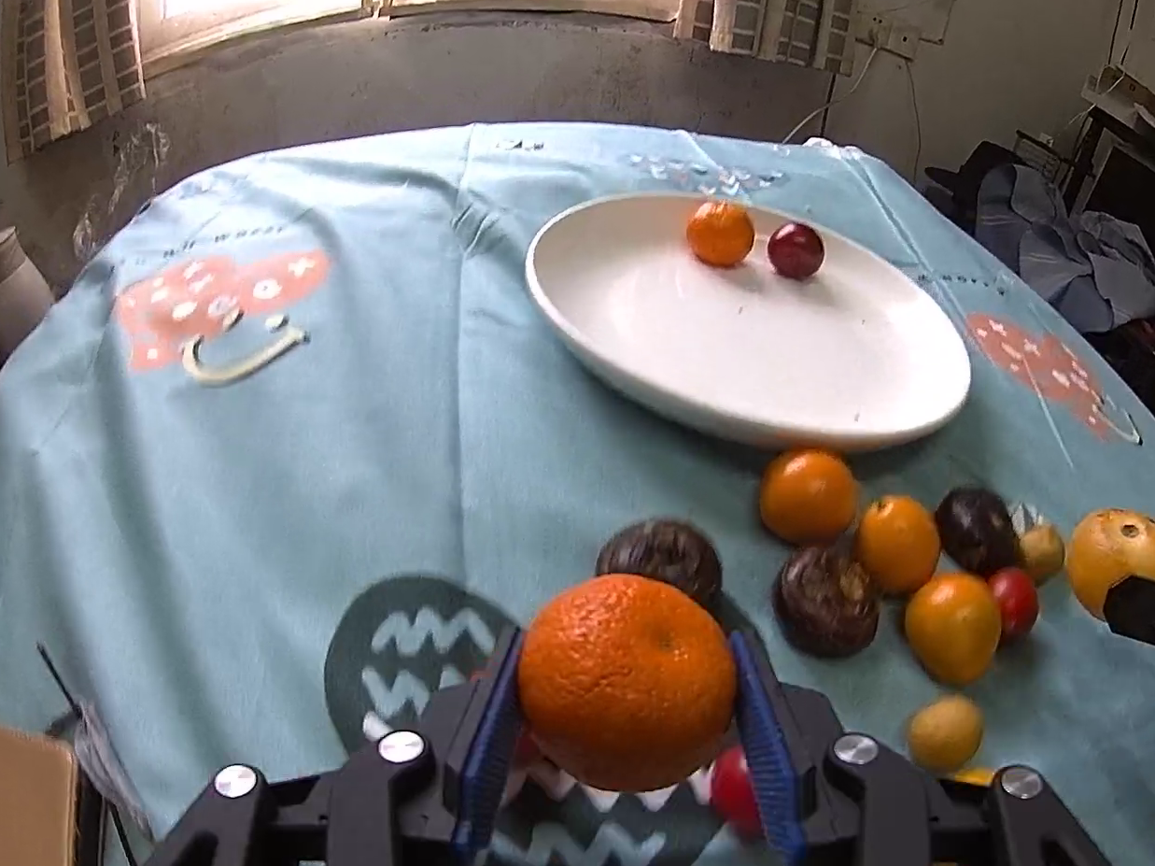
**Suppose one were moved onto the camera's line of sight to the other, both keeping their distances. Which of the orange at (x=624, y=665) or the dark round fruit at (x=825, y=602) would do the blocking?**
The orange.

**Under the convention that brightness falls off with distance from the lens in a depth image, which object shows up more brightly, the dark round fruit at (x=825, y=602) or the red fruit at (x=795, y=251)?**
The dark round fruit.

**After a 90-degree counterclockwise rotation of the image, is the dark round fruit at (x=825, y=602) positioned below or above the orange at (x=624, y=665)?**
Above.

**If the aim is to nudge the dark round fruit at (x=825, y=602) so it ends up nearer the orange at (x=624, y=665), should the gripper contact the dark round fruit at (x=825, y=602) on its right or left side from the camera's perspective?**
Right.

